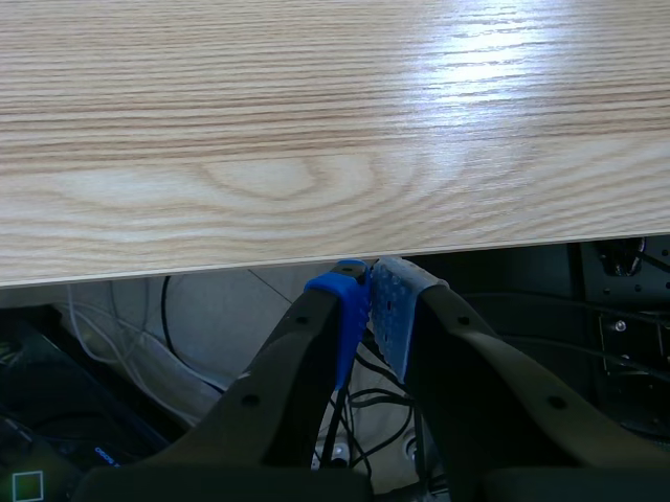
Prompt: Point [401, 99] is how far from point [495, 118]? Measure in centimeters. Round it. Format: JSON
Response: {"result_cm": 3}

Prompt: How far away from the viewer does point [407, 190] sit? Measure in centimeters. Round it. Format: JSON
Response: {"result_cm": 14}

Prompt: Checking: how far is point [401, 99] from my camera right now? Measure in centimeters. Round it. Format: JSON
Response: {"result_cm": 14}

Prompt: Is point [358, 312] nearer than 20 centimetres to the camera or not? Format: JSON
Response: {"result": true}

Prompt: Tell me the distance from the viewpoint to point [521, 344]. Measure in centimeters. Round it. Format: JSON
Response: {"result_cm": 37}

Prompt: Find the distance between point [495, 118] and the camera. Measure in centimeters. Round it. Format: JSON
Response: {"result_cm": 14}

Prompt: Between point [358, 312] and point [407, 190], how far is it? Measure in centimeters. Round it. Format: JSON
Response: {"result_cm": 5}

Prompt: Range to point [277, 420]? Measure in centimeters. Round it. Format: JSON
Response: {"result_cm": 6}

